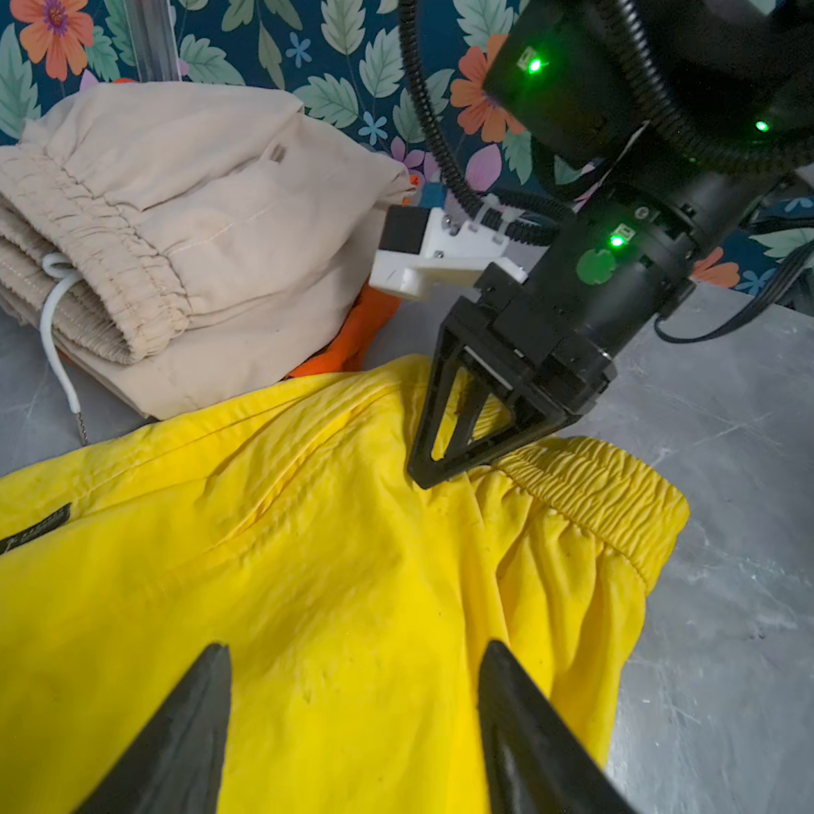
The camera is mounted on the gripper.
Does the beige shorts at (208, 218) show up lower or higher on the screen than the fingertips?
Higher
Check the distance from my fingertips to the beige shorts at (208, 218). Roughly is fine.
Roughly 25 cm
